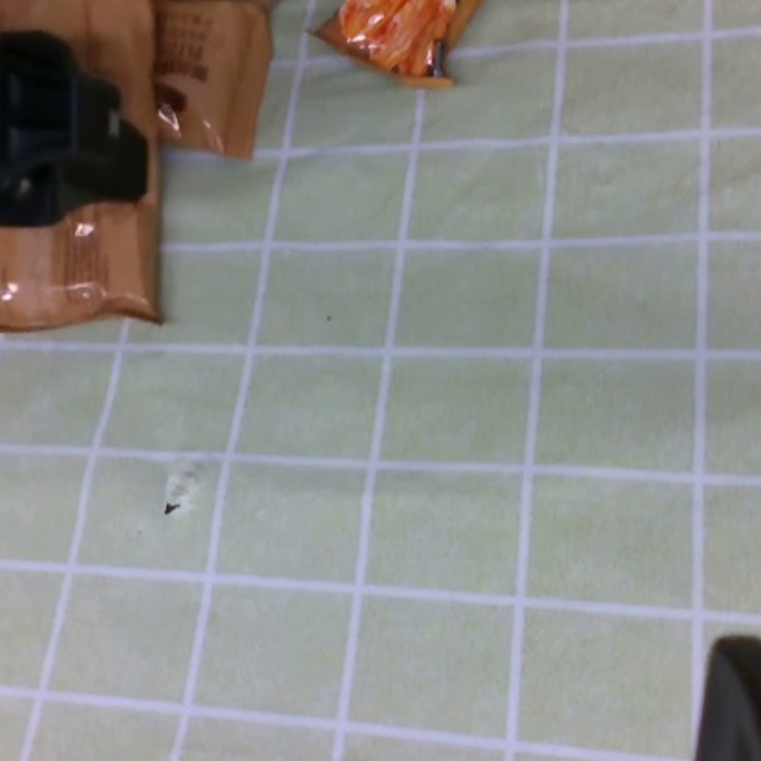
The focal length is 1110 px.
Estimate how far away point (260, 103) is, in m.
0.411
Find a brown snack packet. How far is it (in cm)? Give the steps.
Position in the image: (213, 59)
Opposite edges: (207, 151), (215, 3)
Apparent span = √((215 - 207)² + (151 - 3)²) = 148 px
Physical span ≈ 5.7 cm
Distance = focal length × physical span / apparent span = 1110 × 5.7 / 148 = 42.8 cm
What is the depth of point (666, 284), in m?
0.346
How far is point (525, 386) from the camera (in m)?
0.343
